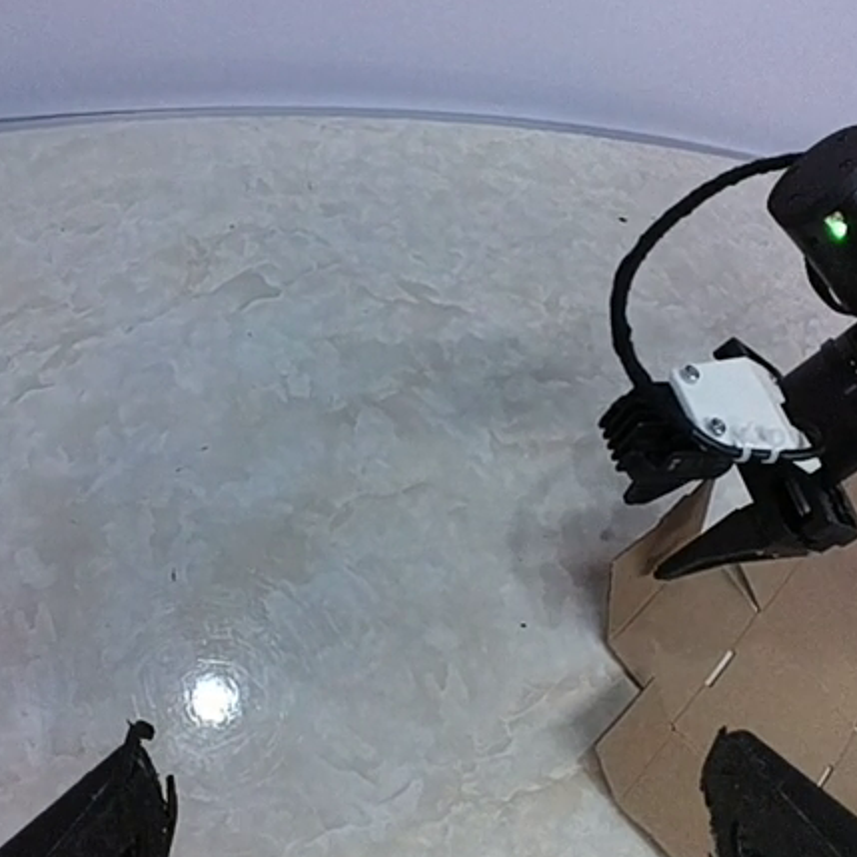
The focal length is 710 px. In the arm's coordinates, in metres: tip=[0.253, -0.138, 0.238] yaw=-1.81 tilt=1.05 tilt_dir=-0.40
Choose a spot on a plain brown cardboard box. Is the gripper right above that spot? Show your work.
Plain brown cardboard box: pixel (776, 650)
Spot straight below the gripper: (297, 816)
Error right in the image ≈ 0.285 m
Error up in the image ≈ 0.084 m
Image right, in the arm's axes = (cos(yaw), sin(yaw)) = (cos(-1.81), sin(-1.81)) = (-0.237, -0.972)
Image up, in the arm's axes = (-sin(yaw), cos(yaw)) = (0.972, -0.237)
Move = error right × image right + error up × image up = 0.285 × (-0.237, -0.972) + 0.084 × (0.972, -0.237) = (0.014, -0.297) m
New position = tip + move = (0.253, -0.138) + (0.014, -0.297) = (0.267, -0.435) m
Distance to move = √(0.014² + (-0.297)²) = 0.297 m
Lined up (within 0.02 m)? 0.297 ≥ 0.02, so no
